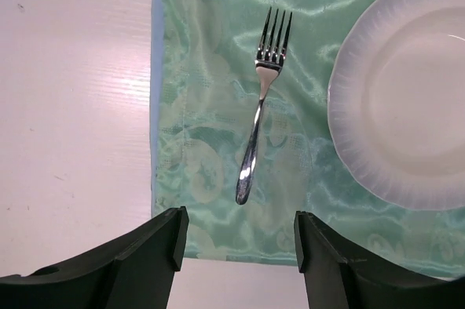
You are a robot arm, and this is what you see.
<question>Give the straight-line distance between the fork at (269, 61) and the tool tip.</question>
<answer>0.197 meters</answer>
